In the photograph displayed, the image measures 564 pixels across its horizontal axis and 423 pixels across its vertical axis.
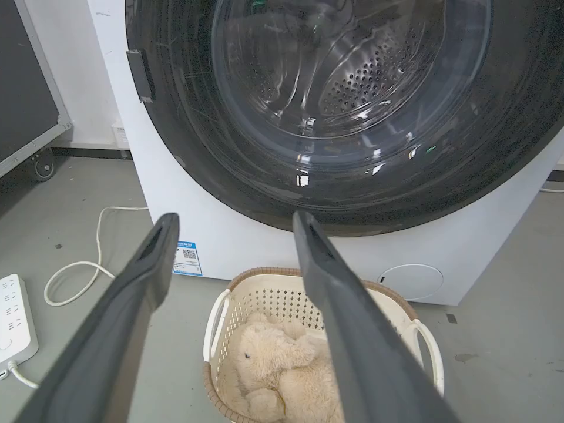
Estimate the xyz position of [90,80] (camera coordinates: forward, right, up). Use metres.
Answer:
(0.914, -0.672, 0.463)

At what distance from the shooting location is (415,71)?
0.377m

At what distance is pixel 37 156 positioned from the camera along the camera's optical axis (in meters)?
0.927

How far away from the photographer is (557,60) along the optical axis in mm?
289

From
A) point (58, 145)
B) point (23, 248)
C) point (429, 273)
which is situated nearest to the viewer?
point (429, 273)

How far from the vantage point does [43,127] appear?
89.5cm

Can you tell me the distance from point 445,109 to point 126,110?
0.428m

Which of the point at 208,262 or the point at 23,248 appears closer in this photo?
the point at 208,262

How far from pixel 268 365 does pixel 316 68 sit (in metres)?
0.420

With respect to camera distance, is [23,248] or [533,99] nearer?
[533,99]

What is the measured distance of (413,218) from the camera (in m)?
0.419

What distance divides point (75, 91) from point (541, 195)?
5.226ft

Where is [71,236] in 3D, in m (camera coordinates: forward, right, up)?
(0.762, -0.612, -0.075)

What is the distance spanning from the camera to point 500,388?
1.734ft

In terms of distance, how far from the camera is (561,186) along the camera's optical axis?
0.986 meters

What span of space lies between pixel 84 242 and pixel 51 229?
152 mm

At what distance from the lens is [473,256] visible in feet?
1.707

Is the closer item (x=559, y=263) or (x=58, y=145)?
(x=559, y=263)

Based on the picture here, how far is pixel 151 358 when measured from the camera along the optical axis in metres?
0.518

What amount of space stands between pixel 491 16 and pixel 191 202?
0.461 m

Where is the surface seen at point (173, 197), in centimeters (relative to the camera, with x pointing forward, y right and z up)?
(48.8, -19.3, 2.5)

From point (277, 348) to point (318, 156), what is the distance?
0.954 ft

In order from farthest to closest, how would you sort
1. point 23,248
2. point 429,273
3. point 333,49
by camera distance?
point 23,248 > point 429,273 > point 333,49
